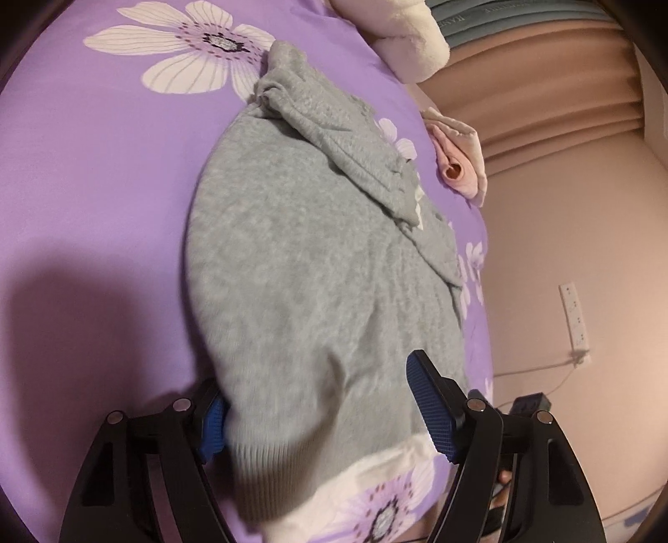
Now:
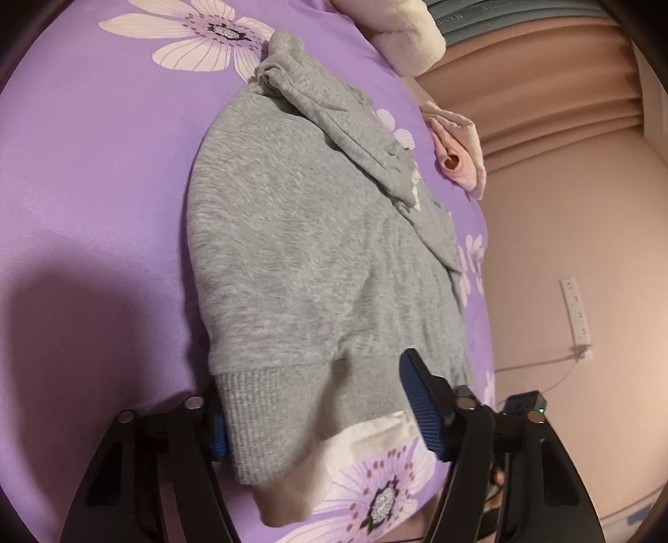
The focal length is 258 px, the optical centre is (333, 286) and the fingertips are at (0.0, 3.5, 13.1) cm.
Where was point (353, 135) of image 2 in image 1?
[358, 159]
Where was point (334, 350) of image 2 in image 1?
[341, 392]
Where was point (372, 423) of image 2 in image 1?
[376, 455]
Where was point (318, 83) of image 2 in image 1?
[321, 100]
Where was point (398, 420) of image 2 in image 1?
[399, 451]
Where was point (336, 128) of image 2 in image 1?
[340, 153]
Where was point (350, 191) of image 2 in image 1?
[354, 220]
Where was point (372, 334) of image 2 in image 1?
[377, 373]
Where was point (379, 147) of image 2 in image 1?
[383, 167]
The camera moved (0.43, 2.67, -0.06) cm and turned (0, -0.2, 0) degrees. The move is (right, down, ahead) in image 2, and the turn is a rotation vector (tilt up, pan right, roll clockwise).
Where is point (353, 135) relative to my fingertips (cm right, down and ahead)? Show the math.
Same point in image 1: (358, 159)
Lens distortion: too large to triangulate
Depth ≈ 22.0 cm
Right of the camera ≈ 2.0 cm
Down from the camera ≈ -14.7 cm
From the fingertips = (right, down, depth) - fingertips = (2.0, -14.7, 22.0) - (0.0, 3.5, 13.1) = (2.0, -18.2, 8.9) cm
Between the fingers? no
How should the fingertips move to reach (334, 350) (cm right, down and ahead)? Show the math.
Same point in image 1: (341, 392)
Lens distortion: too large to triangulate
Depth ≈ 13.9 cm
Right of the camera = (x - centre x) * depth / focal length = (334 - 333) * 13.9 / 258 = 0.1 cm
Down from the camera = (y - centre y) * depth / focal length = (350 - 286) * 13.9 / 258 = 3.4 cm
From the fingertips = (right, down, depth) - fingertips = (0.1, 3.4, 13.9) - (0.0, 3.5, 13.1) = (0.1, -0.1, 0.8) cm
Between the fingers? maybe
